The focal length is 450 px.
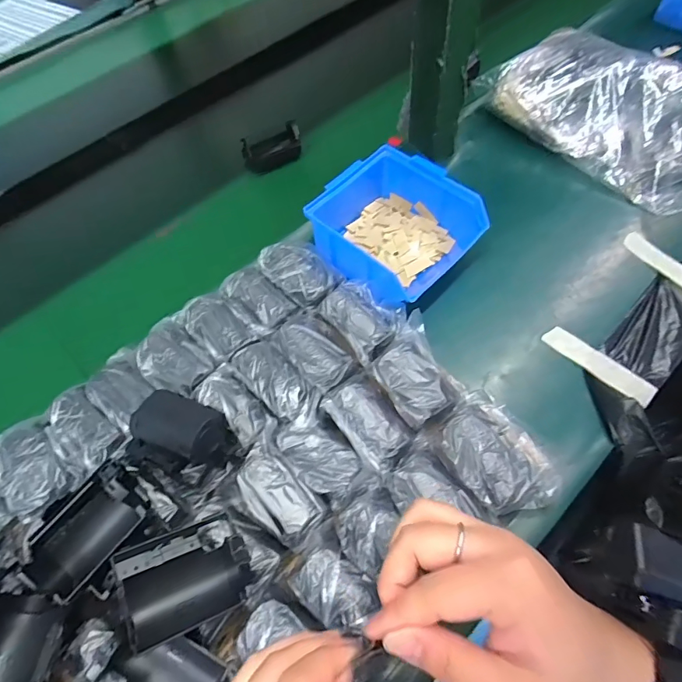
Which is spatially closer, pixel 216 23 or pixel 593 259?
pixel 593 259

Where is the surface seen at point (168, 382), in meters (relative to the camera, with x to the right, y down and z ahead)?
(-0.141, 0.034, 0.365)

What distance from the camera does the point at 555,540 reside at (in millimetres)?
424

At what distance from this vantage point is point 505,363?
1.360 ft

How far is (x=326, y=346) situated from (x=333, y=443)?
3.23 inches

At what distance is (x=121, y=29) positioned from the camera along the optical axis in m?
0.825

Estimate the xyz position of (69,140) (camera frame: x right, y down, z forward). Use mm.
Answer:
(-522, -386, 860)

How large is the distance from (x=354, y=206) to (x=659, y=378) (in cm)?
33.0

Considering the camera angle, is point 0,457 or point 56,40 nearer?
point 0,457

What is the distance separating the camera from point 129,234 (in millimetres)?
699

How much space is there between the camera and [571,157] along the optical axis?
509 millimetres

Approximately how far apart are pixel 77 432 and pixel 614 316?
1.561 ft

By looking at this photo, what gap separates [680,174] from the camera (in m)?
0.463

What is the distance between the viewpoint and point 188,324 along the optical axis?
38.8 cm

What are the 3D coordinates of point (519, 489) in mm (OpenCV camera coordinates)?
(123, 102, 309)

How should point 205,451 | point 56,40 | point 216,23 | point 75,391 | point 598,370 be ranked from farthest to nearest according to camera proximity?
point 216,23, point 56,40, point 598,370, point 75,391, point 205,451

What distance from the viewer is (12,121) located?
0.797 meters

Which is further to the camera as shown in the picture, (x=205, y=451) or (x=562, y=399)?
(x=562, y=399)

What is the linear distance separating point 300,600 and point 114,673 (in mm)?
117

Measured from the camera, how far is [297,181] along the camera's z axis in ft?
1.832

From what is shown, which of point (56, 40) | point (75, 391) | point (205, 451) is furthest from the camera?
point (56, 40)

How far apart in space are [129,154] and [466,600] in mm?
680

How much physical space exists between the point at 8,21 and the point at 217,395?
96.3 centimetres
